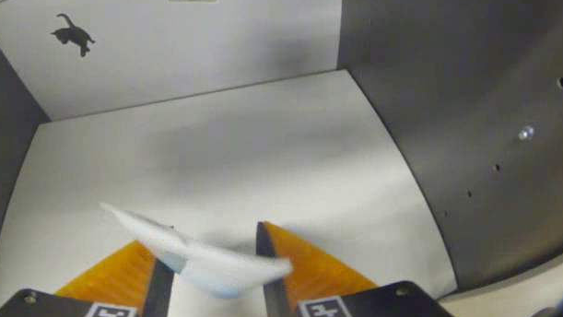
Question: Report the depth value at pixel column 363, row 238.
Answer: Its depth is about 20.8 centimeters.

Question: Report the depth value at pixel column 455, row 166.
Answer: Its depth is about 17.3 centimeters.

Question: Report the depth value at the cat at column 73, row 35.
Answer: Its depth is about 21.1 centimeters.

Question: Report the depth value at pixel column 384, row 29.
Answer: Its depth is about 20.9 centimeters.

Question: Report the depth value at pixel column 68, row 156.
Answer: Its depth is about 23.9 centimeters.

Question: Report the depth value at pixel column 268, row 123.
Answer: Its depth is about 26.9 centimeters.

